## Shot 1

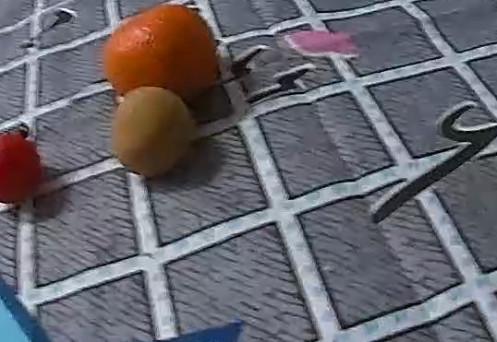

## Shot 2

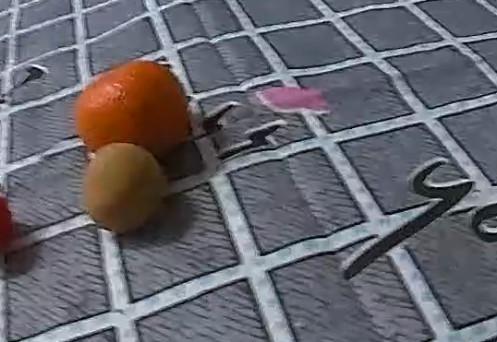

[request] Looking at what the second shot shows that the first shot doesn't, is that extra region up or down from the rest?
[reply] up
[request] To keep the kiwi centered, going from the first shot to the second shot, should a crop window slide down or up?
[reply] down
